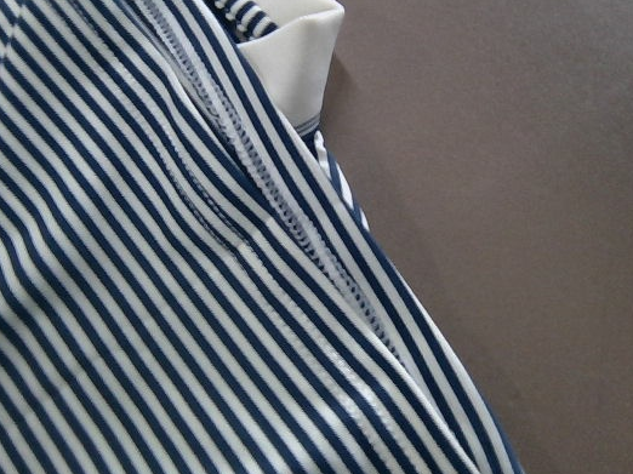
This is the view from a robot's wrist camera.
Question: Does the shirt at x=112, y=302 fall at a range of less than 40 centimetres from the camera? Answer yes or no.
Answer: Yes.

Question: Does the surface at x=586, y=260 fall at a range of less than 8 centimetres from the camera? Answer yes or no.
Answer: No.

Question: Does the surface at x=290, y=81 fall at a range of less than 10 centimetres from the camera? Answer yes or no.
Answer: No.

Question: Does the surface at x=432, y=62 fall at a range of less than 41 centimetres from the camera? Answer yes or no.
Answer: Yes.

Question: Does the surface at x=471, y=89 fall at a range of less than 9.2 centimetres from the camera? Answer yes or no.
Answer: No.

